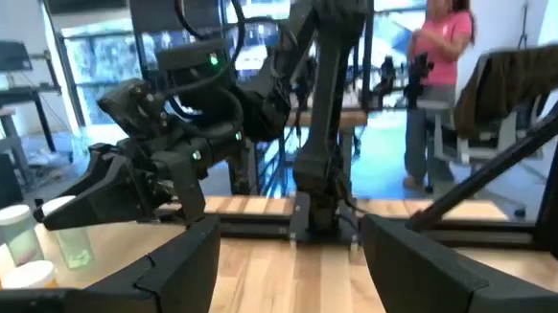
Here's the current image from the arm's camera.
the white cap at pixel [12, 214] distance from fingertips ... 29.2 cm
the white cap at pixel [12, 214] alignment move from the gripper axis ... 23.8 cm left / 7.4 cm down
